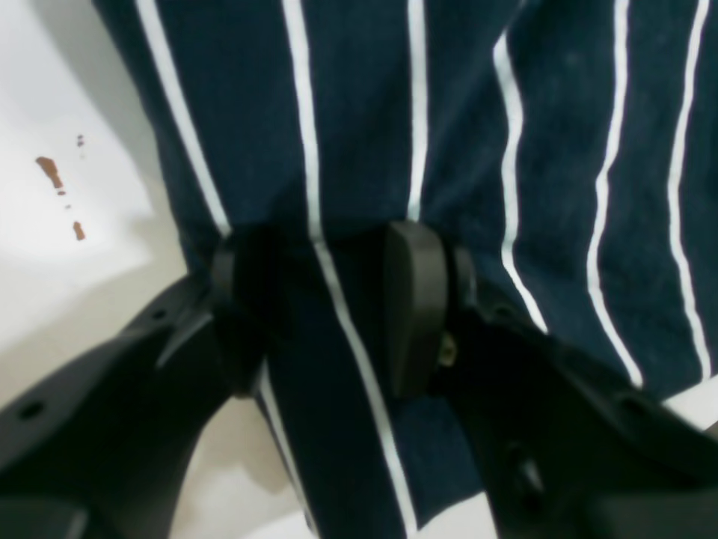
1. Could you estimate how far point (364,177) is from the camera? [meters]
0.105 m
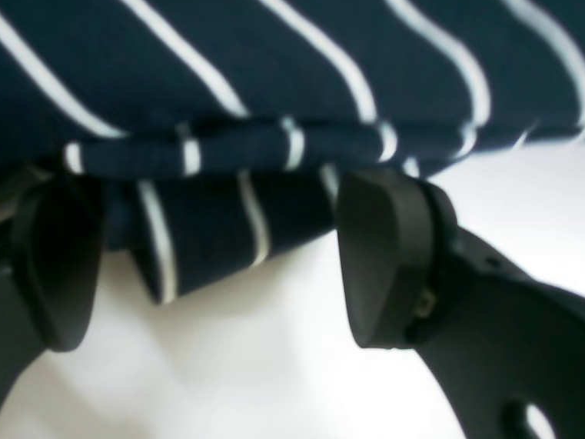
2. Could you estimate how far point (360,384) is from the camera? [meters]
0.131 m
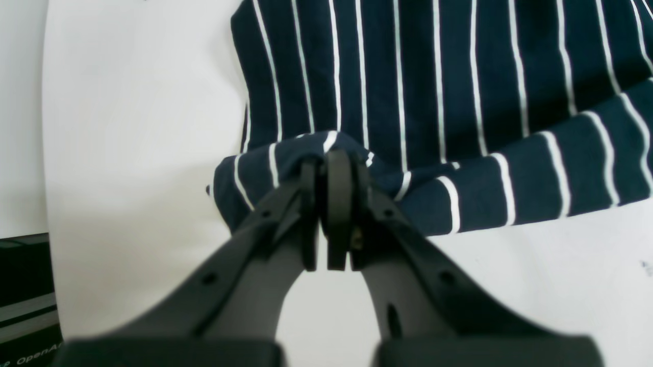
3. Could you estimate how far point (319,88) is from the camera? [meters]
0.216 m
